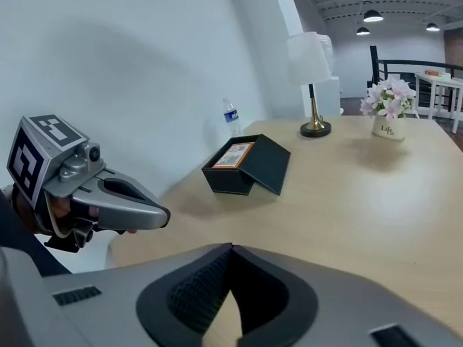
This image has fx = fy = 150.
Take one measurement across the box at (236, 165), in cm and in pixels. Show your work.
Actual size ≈ 24.6 cm
Edge pixels: (204, 165), (287, 165)
Apparent size = 287 − 204 = 83 px
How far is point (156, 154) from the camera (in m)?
0.529
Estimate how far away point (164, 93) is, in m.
0.518
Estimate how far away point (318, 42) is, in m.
0.385
